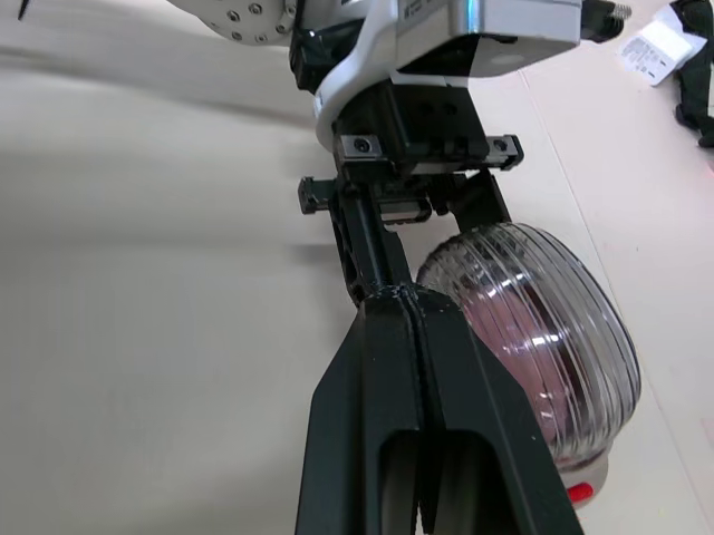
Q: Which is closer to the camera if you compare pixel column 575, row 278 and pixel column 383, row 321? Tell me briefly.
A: Looks like pixel column 383, row 321.
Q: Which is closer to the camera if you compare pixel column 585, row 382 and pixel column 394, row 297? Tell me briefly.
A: Looks like pixel column 394, row 297.
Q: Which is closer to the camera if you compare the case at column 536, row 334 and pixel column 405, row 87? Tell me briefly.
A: Looks like the case at column 536, row 334.
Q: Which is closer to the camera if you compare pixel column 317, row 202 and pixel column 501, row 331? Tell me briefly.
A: Looks like pixel column 501, row 331.
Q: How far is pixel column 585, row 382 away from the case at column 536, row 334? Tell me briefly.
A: About 0.016 metres.
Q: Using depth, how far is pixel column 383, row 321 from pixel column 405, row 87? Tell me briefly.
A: Just about 0.096 metres.
